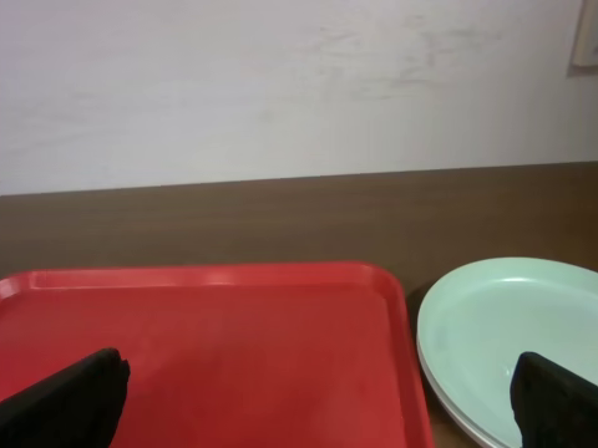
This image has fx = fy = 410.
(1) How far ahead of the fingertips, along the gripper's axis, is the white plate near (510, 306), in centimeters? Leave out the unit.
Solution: 20.1
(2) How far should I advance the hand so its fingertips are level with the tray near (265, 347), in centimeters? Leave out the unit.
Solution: 17.8
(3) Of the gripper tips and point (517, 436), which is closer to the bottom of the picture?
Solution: point (517, 436)
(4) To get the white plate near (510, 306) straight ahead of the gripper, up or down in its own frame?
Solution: down
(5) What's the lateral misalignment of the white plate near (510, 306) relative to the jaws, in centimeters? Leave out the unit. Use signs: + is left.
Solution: -15.7
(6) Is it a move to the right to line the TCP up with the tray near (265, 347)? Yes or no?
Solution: no
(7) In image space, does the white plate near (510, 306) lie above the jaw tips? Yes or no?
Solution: yes
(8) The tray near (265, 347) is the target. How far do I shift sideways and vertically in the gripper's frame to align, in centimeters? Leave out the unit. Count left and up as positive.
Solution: 4.1, -15.3
